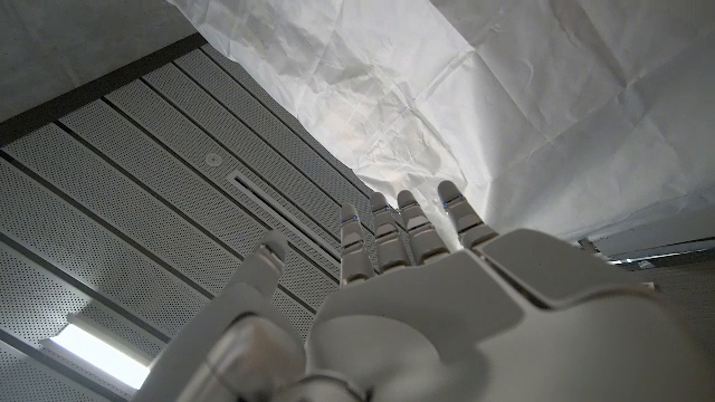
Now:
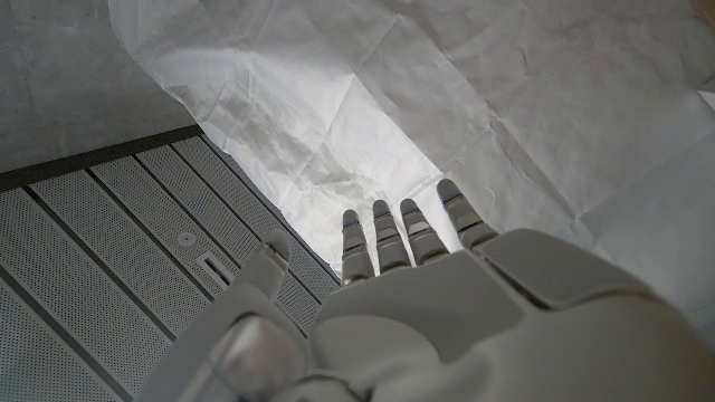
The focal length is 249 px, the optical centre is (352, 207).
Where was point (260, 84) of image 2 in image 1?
out of view
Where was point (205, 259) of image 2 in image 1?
[234, 177]
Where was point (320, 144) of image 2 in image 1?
[331, 33]
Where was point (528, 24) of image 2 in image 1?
out of view
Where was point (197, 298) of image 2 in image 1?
[235, 212]
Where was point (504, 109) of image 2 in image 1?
out of view
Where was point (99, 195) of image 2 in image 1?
[123, 124]
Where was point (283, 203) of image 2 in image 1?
[299, 110]
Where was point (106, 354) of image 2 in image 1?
[174, 259]
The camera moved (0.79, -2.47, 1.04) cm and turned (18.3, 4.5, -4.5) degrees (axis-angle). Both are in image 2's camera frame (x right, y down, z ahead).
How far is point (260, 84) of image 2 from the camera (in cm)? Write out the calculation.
Match in image 1: out of view, so can't triangulate
Estimated depth ~ 62.6 cm
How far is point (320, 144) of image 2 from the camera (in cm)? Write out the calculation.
Match in image 1: (331, 33)
Lens distortion: small, but non-square pixels can throw off triangulation
Estimated depth ~ 63.0 cm
